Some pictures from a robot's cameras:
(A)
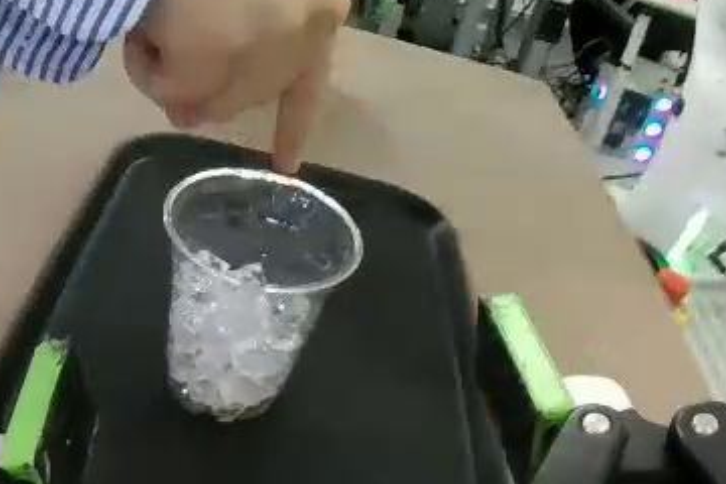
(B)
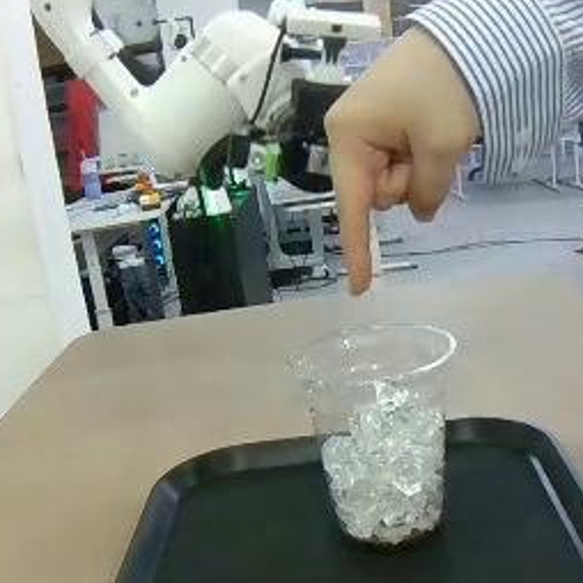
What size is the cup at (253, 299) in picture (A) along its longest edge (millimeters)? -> 124
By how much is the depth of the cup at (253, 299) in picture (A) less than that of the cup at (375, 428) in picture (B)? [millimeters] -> 101
